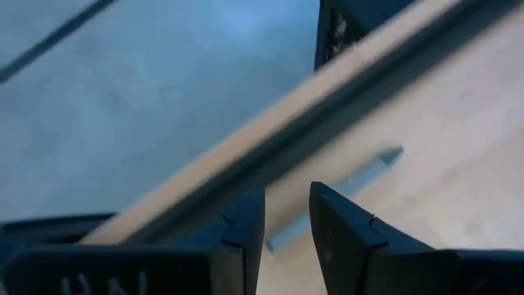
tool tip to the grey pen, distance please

approx 59 mm

